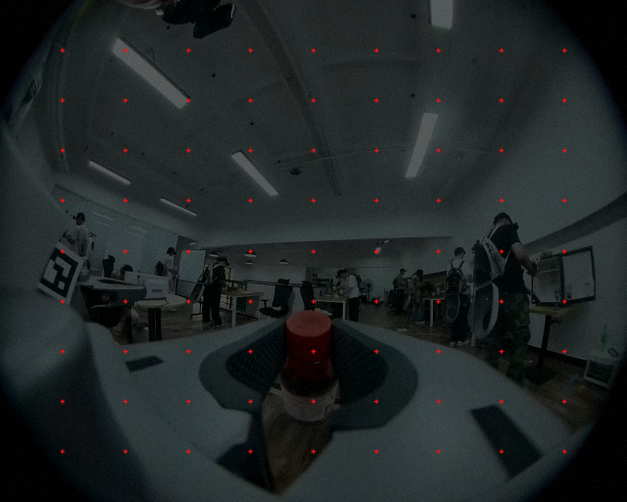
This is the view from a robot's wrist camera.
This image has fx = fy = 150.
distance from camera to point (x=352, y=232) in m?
3.41
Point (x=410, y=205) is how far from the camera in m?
3.10
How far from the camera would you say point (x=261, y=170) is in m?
3.20
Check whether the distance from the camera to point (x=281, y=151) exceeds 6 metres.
nope
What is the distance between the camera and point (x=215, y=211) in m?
5.25
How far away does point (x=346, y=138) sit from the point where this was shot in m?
2.21
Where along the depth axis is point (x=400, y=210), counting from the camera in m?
3.16
